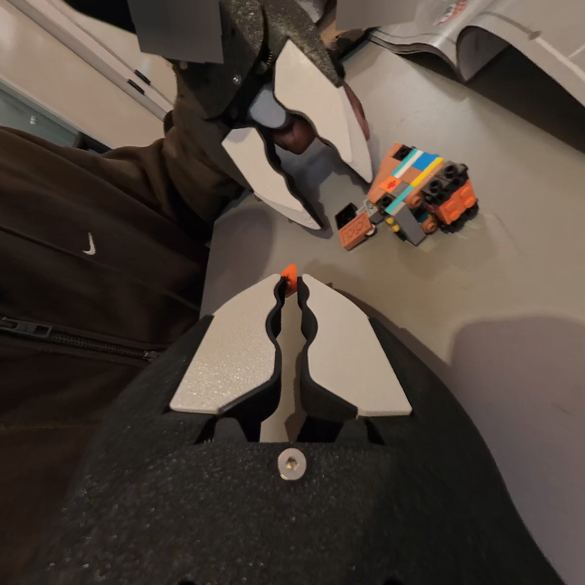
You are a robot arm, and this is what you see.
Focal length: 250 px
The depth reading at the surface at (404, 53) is 21.3 centimeters.
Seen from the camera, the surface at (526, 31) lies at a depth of 10.4 centimeters.
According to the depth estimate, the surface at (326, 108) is 14.8 centimeters from the camera.
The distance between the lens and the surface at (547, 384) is 9.1 centimeters.
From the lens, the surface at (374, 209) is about 15.7 centimeters away.
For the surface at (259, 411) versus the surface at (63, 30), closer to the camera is the surface at (259, 411).
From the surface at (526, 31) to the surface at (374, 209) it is 9.1 centimeters.
